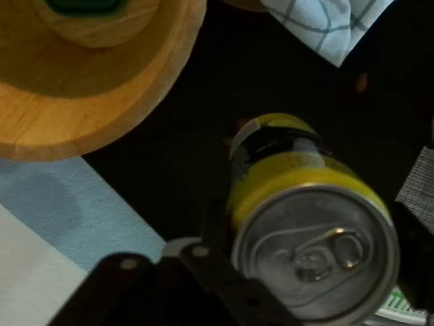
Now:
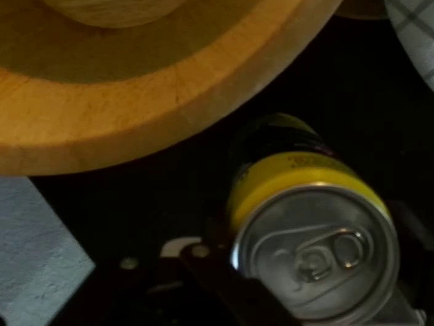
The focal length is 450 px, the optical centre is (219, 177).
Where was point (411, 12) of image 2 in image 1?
[284, 15]
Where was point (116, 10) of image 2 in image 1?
[107, 34]
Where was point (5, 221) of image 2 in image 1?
[64, 183]
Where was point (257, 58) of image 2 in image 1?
[155, 83]
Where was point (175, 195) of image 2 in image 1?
[170, 153]
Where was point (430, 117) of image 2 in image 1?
[337, 74]
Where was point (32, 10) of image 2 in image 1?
[55, 44]
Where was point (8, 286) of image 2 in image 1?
[71, 223]
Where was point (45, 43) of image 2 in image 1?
[63, 69]
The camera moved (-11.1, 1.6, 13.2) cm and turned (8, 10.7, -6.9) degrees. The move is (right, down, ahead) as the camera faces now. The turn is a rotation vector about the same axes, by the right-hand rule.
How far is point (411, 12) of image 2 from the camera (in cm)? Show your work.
Same point in image 1: (284, 15)
Lens distortion: small
Without the rotation = (284, 15) rotated by (-8, -10.7, 6.9) degrees = (213, 88)
Parallax in x = 213 - 411 = -198 px
Pixels from centre = 213 - 219 = -6 px
Depth = (focal length * move right - pixels from centre * move ahead) / parallax = (450 * (-11.1) - (-6) * 13.2) / (-198) = (-4995 - (-79.2)) / (-198) = -4915.8 / (-198) = 24.8 cm
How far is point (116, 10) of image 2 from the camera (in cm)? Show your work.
Same point in image 1: (107, 34)
Lens distortion: small
Without the rotation = (107, 34) rotated by (-8, -10.7, 6.9) degrees = (34, 76)
Parallax in x = 34 - 116 = -82 px
Pixels from centre = 34 - 219 = -185 px
Depth = (focal length * move right - pixels from centre * move ahead) / parallax = (450 * (-11.1) - (-185) * 13.2) / (-82) = (-4995 - (-2442)) / (-82) = -2553 / (-82) = 31.1 cm
